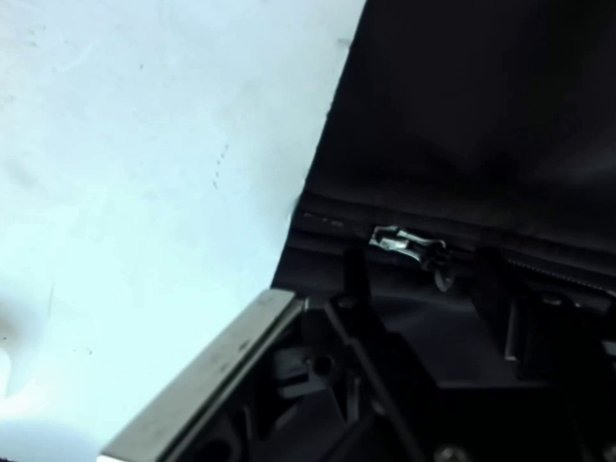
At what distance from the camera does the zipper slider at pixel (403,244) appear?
0.165 m.
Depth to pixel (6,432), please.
0.200 m.
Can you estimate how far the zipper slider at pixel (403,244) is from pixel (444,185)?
0.025 m.
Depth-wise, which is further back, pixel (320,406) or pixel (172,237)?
Pixel (320,406).
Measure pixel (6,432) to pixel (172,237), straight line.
0.116 m.
